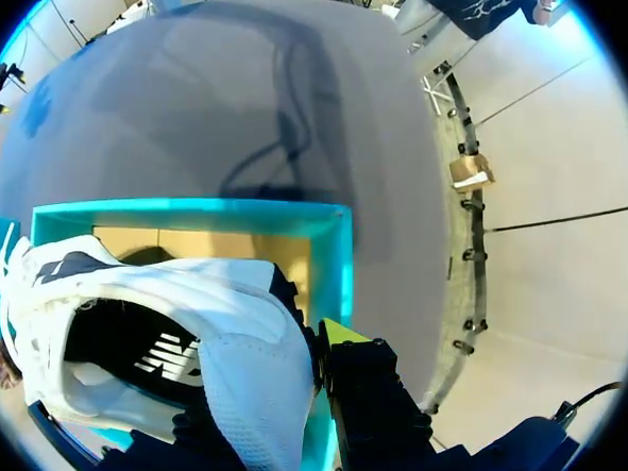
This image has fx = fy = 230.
how far is it the point at (236, 222) to the point at (461, 135)
Report lengths in millimetres.
1830mm
At what distance from the camera does the point at (165, 255) appear? Report lengths in millimetres.
254mm
Determine the distance from the point at (165, 255) to the point at (433, 160). Report lengths in millimetres.
457mm
Please estimate how far the point at (451, 263) lies from the point at (397, 296). Report lengths in millimetres.
1187mm
Is it more than 700mm from the camera to the point at (433, 160)?
nope
Need depth of the point at (461, 135) from the camera. Report lengths in millimetres.
1336mm
How far does the camera sit from the point at (451, 263)? Report lengths in millimetres.
1234mm
The point at (397, 296) is how far from the camera? Report lengths in millimetres.
316mm
